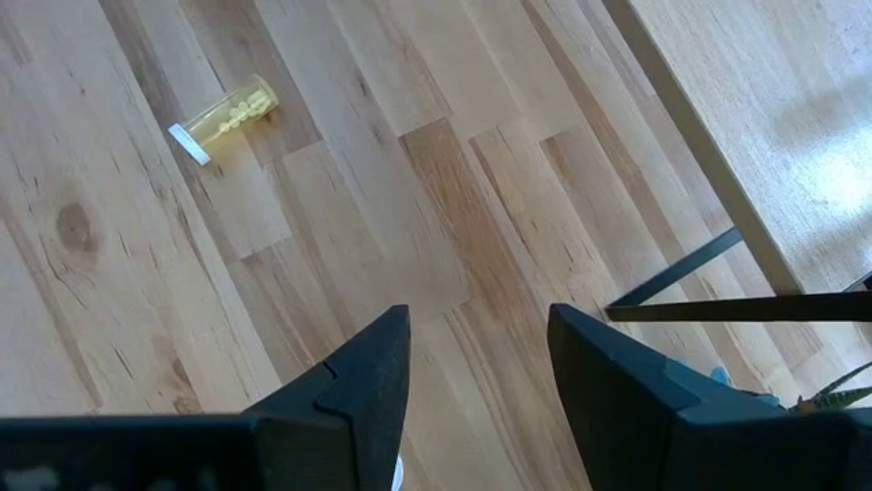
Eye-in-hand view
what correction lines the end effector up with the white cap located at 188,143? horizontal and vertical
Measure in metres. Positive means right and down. (-0.159, -0.022)
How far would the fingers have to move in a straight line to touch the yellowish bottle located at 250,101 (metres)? 0.243
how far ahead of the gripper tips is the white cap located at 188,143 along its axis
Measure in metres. 0.162
